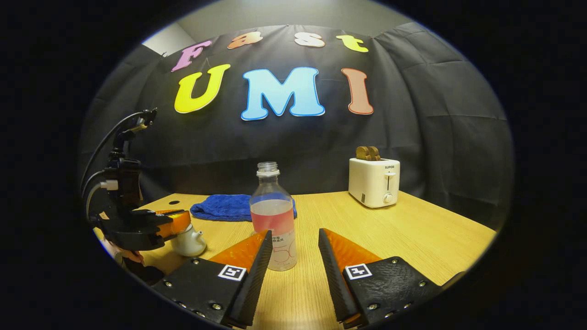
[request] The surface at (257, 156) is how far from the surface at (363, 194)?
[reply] 41.6 centimetres
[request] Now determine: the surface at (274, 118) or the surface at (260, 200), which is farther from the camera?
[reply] The surface at (274, 118)
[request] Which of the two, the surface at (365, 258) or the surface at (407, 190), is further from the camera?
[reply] The surface at (407, 190)
